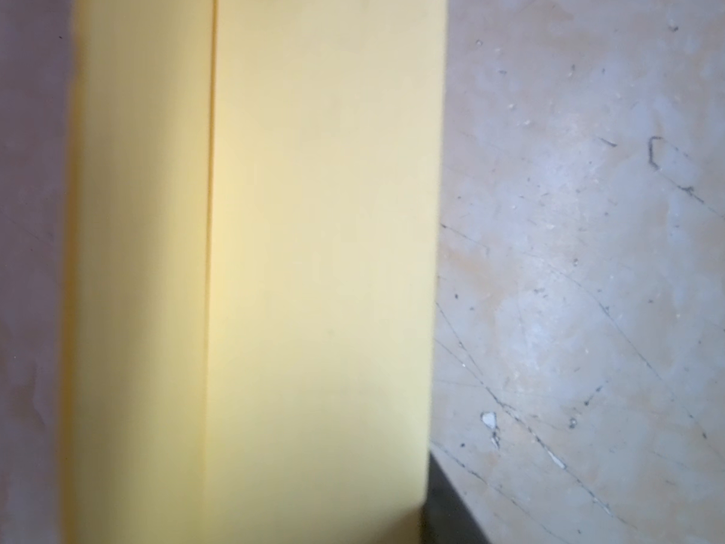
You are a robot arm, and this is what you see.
closer one (the surface at (576, 270), the box at (317, 250)):
The box at (317, 250)
closer one (the surface at (416, 105), the surface at (45, 143)):
The surface at (416, 105)
est. distance the surface at (325, 497) to the box at (317, 250):
3.9cm
the surface at (206, 452) distance to camera:
6.6cm
Euclidean the surface at (340, 5)–the surface at (206, 452):
7.2cm
